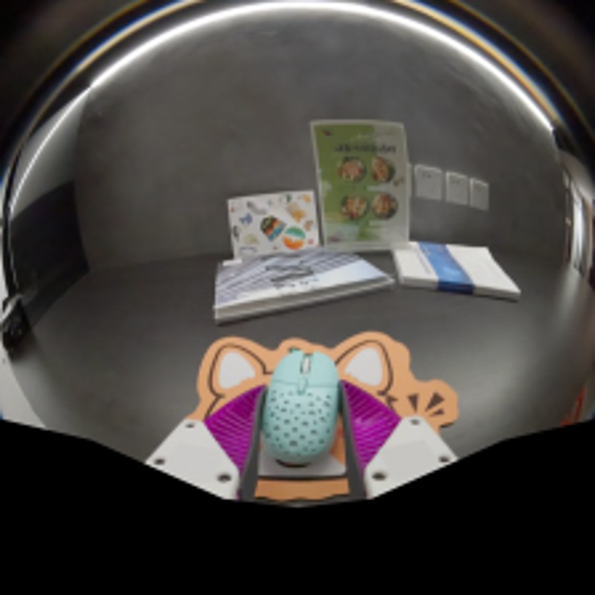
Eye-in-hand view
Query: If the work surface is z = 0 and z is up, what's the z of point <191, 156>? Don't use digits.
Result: Twenty-eight centimetres
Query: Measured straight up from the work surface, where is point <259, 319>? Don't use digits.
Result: Zero centimetres
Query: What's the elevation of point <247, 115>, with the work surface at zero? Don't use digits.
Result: Thirty-seven centimetres
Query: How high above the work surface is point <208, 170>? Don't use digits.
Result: Twenty-three centimetres
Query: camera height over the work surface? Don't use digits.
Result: Nineteen centimetres
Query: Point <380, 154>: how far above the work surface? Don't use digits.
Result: Twenty-four centimetres
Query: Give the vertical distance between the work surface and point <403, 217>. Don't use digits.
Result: Ten centimetres
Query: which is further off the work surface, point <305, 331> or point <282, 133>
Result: Point <282, 133>
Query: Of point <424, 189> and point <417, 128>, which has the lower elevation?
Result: Point <424, 189>
